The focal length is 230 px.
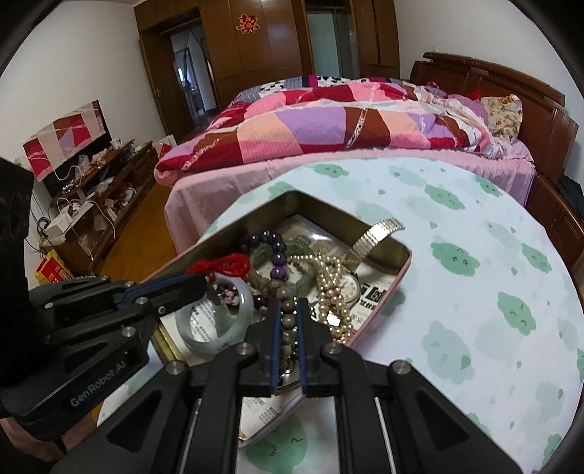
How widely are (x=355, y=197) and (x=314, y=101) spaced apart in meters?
0.80

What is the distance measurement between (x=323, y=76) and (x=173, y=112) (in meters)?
2.43

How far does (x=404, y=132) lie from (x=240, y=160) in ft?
2.13

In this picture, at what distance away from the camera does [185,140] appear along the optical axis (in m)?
2.92

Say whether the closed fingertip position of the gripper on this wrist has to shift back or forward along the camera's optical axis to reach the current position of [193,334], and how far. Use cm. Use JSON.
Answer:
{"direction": "forward", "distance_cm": 4.4}

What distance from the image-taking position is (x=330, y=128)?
701mm

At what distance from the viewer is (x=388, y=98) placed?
0.85m

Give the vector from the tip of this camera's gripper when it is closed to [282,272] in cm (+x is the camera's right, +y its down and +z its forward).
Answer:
(-0.4, -1.7, 5.6)

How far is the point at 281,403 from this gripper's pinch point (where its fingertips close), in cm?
7.5

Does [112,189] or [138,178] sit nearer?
[112,189]

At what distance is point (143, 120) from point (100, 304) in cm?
311.1

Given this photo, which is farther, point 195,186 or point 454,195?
point 195,186

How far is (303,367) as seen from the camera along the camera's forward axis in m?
0.07

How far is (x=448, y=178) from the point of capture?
0.29 m

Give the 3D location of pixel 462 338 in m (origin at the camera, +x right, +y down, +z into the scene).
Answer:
(0.162, 0.081, 0.144)

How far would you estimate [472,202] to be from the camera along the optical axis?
0.25m

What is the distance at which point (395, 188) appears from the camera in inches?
11.69

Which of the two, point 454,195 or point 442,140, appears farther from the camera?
point 442,140

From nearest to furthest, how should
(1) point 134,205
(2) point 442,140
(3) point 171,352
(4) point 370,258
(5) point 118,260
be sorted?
(3) point 171,352
(4) point 370,258
(2) point 442,140
(5) point 118,260
(1) point 134,205

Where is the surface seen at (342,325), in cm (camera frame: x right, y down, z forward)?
(4.6, 6.2, 16.9)

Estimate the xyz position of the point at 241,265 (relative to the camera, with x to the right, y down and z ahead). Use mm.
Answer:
(-28, 10, 142)

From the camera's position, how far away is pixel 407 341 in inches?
6.18

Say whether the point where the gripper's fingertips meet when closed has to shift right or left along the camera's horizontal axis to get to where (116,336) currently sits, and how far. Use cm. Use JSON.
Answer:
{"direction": "left", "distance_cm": 7.3}

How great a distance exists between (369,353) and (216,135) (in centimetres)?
90.6

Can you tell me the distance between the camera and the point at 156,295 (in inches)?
4.42

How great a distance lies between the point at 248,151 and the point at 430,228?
65.6 centimetres

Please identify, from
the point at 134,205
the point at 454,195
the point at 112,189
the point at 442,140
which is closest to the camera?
the point at 454,195
